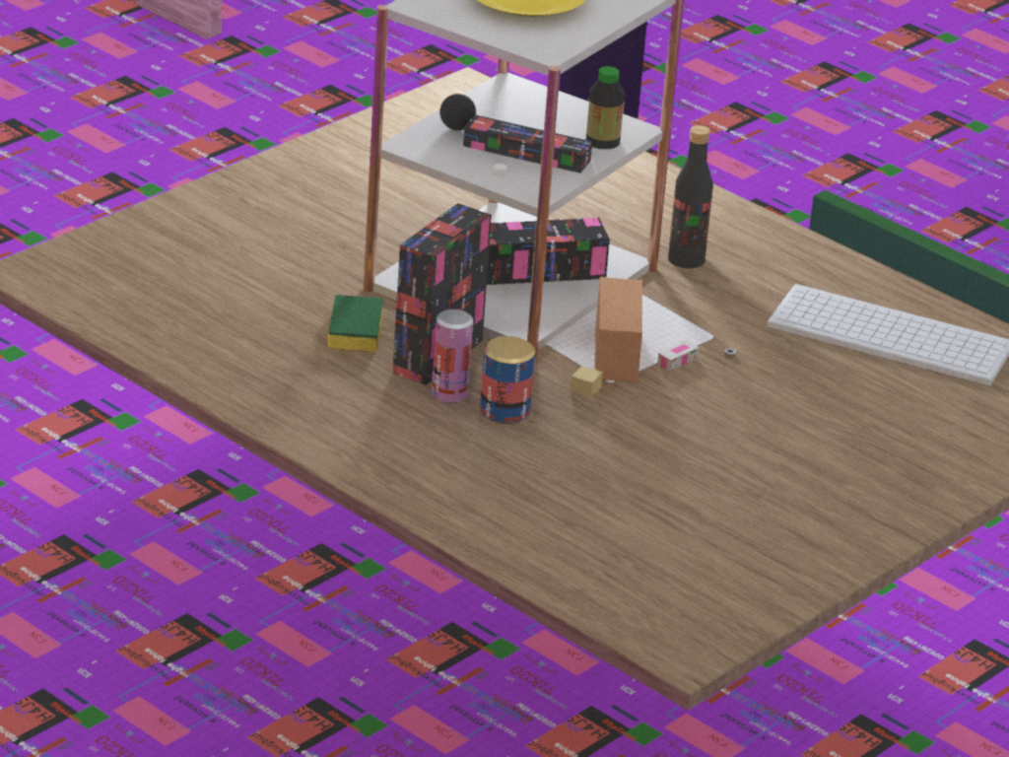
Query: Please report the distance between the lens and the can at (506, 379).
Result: It's about 493 centimetres away.
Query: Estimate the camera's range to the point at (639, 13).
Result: 508 centimetres, roughly.
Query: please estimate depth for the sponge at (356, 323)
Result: About 513 centimetres from the camera.
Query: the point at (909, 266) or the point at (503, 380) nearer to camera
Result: Pretty sure it's the point at (503, 380).
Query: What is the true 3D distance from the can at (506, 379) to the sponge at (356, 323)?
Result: 31 centimetres
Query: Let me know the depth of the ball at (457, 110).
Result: About 518 centimetres from the camera.
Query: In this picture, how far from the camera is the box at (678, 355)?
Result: Somewhere near 513 centimetres.
